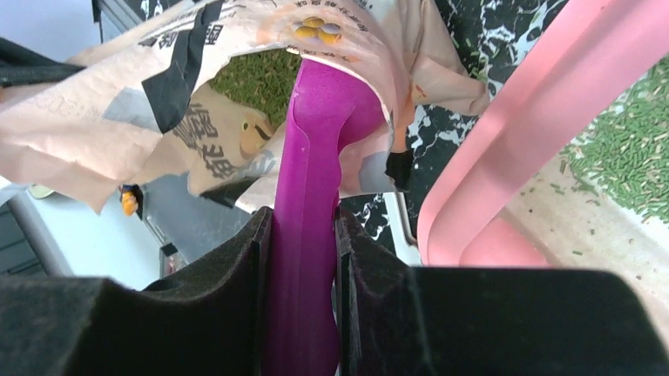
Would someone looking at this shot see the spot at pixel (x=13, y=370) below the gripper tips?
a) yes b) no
a
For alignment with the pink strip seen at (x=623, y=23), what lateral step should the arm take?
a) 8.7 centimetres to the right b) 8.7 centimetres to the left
a
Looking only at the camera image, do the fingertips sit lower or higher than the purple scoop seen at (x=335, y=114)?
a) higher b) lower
b
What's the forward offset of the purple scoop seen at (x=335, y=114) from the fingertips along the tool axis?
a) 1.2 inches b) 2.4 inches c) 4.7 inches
a
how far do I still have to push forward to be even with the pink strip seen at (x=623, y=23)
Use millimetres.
10 millimetres.
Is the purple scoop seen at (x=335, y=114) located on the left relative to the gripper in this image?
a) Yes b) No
b
